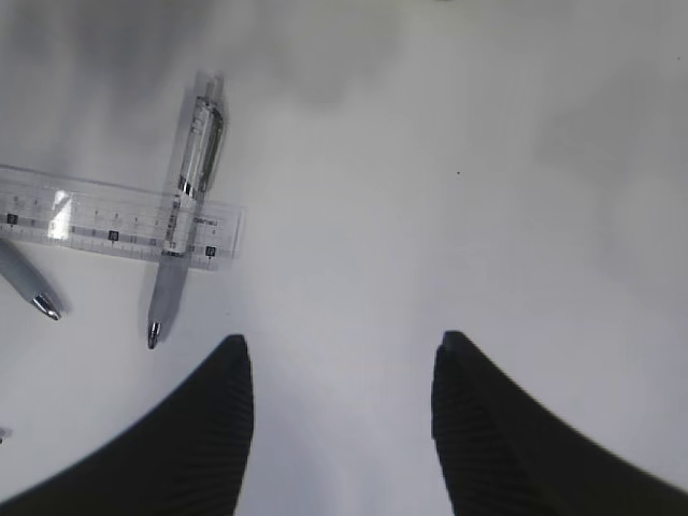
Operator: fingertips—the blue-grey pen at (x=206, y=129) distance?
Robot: 193 millimetres.
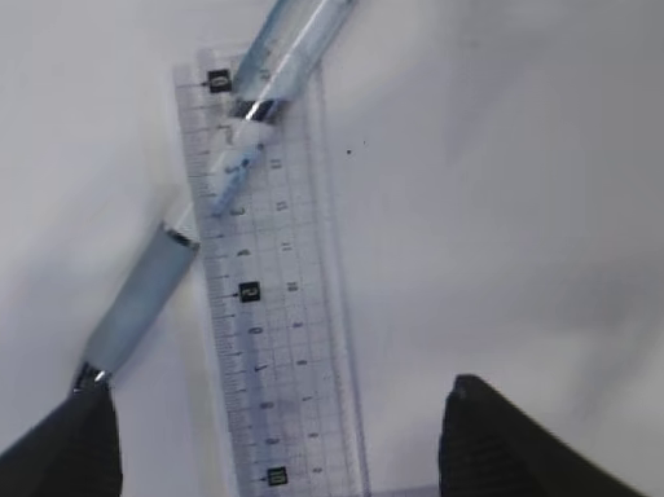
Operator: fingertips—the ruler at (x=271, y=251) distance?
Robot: 47 millimetres.
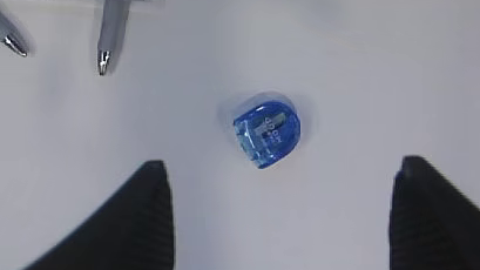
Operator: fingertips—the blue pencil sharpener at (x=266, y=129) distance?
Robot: 243 millimetres.
